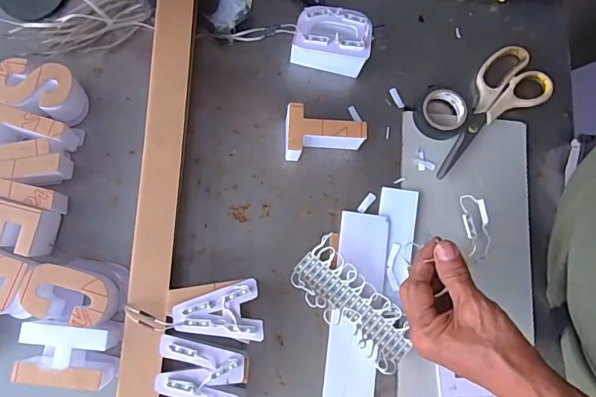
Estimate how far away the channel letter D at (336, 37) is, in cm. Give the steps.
Edge pixels: (295, 32), (371, 50)
True span ≈ 8.9 cm
Span in pixels = √((371 − 295)² + (50 − 32)²) = 78 px
Focal length ≈ 450 px
Depth = focal length × true span ÷ span in pixels = 450 × 8.9 ÷ 78 = 51.3 cm
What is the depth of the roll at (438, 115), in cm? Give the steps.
Edge pixels: (415, 112), (468, 112)
True span ≈ 6.0 cm
Span in pixels = 468 − 415 = 53 px
Depth = focal length × true span ÷ span in pixels = 450 × 6.0 ÷ 53 = 50.9 cm
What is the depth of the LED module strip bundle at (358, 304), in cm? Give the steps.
Edge pixels: (306, 254), (401, 359)
True span ≈ 14.6 cm
Span in pixels = √((401 − 306)² + (359 − 254)²) = 142 px
Depth = focal length × true span ÷ span in pixels = 450 × 14.6 ÷ 142 = 46.3 cm
